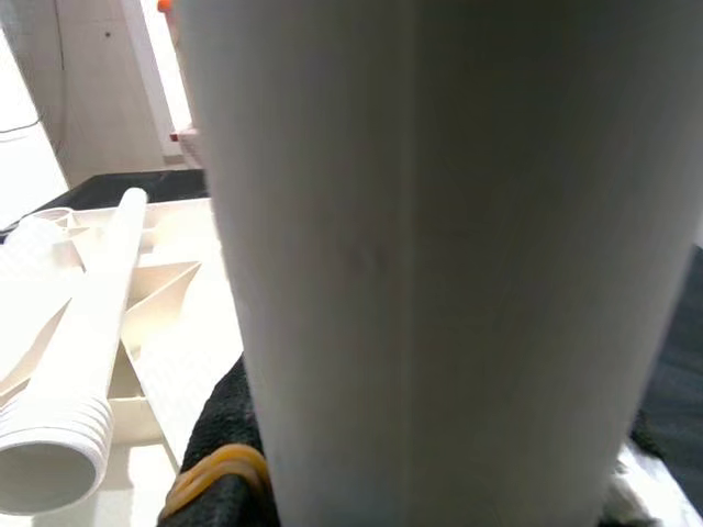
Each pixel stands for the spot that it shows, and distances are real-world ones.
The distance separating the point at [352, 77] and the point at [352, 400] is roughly 40 mm.
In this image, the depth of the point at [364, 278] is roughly 53 mm.
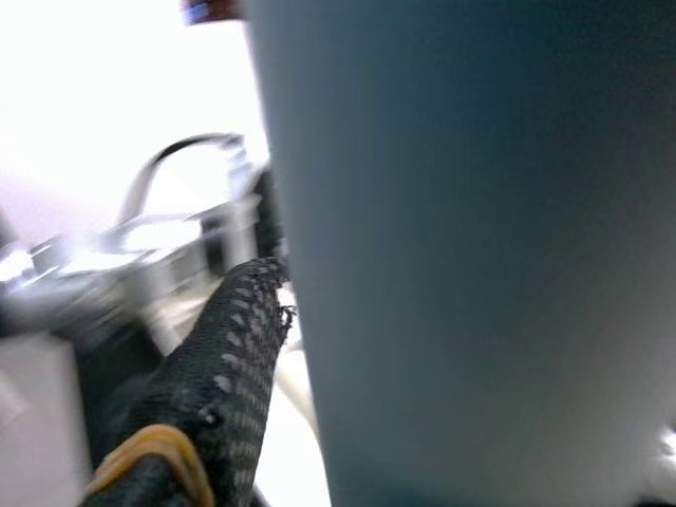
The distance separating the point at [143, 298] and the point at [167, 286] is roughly 17 mm.
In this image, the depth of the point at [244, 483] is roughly 68 mm.
